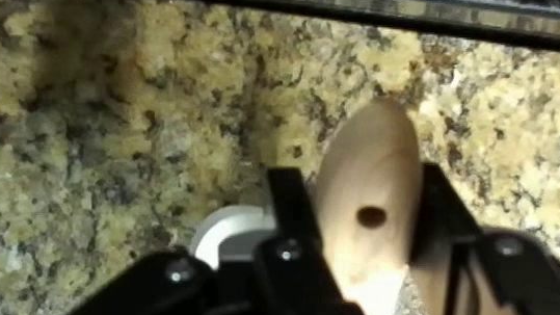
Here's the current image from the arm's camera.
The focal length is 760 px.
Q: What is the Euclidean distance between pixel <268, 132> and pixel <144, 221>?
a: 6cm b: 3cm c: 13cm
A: a: 6cm
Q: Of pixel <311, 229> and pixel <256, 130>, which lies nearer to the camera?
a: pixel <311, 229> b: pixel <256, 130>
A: a: pixel <311, 229>
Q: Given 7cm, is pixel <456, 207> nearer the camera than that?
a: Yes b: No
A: b: No
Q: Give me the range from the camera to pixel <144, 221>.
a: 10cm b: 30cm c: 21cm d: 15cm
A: b: 30cm
